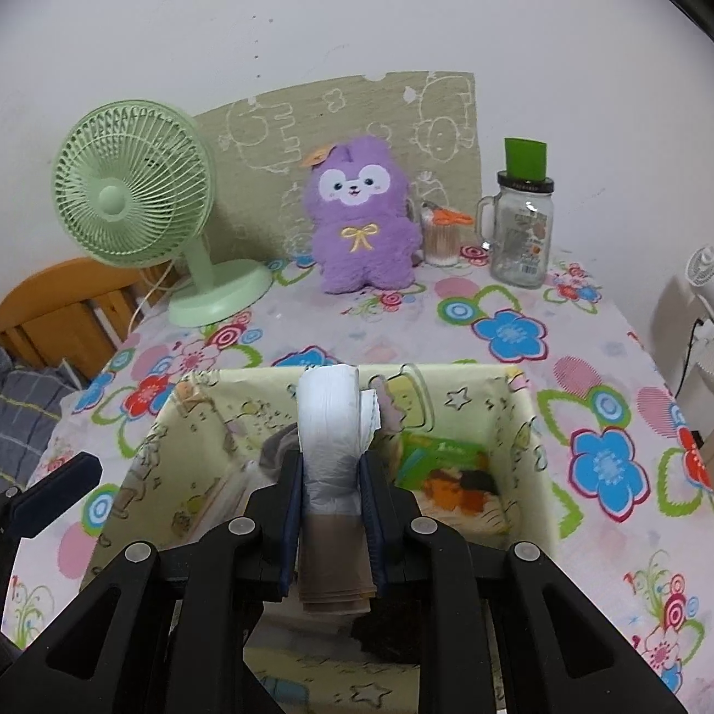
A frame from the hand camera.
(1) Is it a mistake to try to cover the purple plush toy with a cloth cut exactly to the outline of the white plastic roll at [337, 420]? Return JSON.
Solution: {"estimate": "yes"}
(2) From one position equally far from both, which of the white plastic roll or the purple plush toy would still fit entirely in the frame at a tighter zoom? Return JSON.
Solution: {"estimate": "the white plastic roll"}
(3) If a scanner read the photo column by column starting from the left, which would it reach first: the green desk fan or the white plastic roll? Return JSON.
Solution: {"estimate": "the green desk fan"}
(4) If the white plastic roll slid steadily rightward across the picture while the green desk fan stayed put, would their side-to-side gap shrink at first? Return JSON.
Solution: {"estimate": "no"}
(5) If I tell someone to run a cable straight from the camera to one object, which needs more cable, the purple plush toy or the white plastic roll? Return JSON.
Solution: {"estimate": "the purple plush toy"}
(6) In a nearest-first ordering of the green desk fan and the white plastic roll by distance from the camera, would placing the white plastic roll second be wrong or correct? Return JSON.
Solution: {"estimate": "wrong"}
